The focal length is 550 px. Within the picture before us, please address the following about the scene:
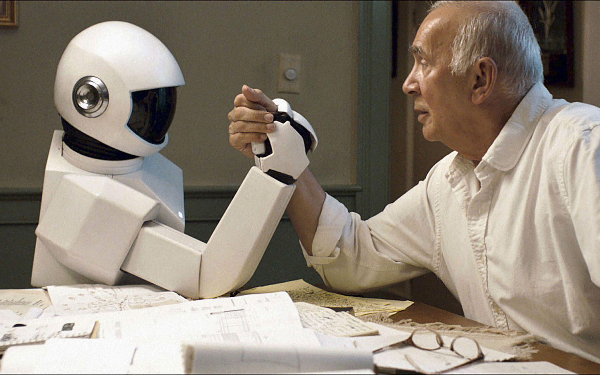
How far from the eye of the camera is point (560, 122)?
1.09 m

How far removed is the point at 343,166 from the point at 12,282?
4.34ft

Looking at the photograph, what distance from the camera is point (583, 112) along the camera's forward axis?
1087mm

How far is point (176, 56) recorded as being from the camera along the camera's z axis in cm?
206

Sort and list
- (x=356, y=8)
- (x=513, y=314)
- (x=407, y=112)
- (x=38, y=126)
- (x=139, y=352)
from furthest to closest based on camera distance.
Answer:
(x=407, y=112), (x=356, y=8), (x=38, y=126), (x=513, y=314), (x=139, y=352)

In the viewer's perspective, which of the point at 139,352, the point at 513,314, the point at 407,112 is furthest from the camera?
the point at 407,112

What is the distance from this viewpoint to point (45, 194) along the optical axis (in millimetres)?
1212

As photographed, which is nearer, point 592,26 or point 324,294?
point 324,294

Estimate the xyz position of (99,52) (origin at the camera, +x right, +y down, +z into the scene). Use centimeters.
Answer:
(-44, -30, 121)

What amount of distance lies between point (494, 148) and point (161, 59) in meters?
0.78

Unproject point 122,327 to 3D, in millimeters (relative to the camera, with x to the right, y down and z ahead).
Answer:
(-297, 234, 915)

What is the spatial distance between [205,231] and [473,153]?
1.15 metres

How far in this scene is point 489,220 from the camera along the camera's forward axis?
3.91 feet

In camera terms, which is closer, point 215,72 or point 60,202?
point 60,202

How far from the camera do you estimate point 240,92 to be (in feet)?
7.06

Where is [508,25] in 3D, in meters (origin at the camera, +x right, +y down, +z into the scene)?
(0.47, -0.36, 1.22)

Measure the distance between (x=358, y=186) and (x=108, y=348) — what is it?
1.67 meters

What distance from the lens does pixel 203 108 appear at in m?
2.09

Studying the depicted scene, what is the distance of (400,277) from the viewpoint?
1.40 metres

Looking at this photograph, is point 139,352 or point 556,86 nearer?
point 139,352

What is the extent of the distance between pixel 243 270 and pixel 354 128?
123cm

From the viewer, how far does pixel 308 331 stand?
2.81 ft

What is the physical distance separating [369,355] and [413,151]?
2.98 meters
